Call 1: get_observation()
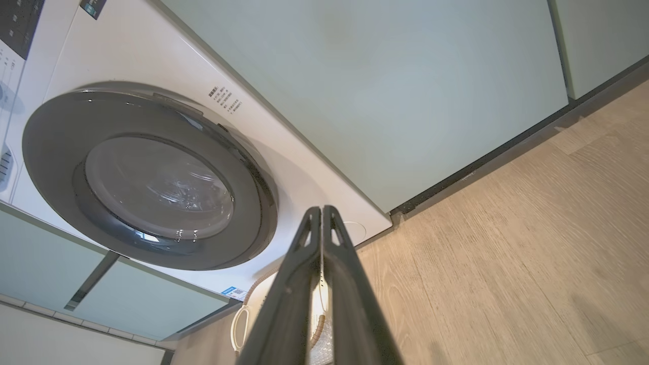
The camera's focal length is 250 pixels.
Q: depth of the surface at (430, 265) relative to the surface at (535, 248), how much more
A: ~109 mm
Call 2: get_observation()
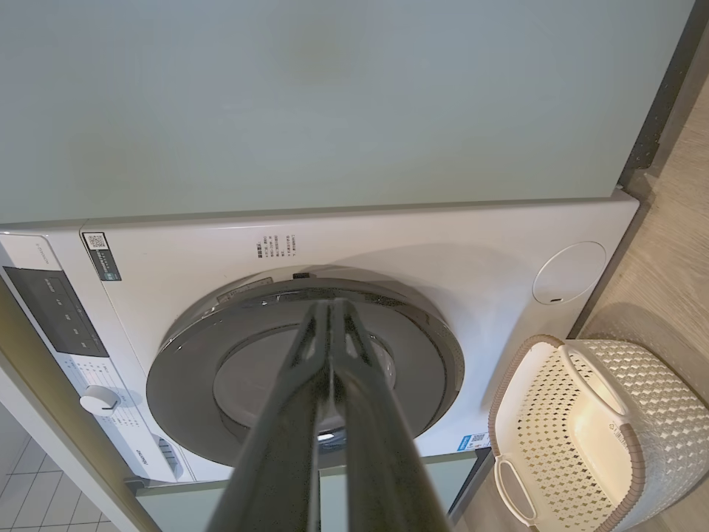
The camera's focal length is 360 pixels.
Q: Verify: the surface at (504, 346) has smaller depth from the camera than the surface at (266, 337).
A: no
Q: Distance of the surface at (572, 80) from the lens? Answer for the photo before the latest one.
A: ~414 mm
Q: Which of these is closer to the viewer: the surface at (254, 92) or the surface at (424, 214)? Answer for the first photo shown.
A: the surface at (254, 92)
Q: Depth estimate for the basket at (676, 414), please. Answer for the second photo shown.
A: ~400 mm
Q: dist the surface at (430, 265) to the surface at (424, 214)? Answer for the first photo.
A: ~134 mm
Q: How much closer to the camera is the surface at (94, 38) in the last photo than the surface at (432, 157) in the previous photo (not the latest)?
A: 233 mm
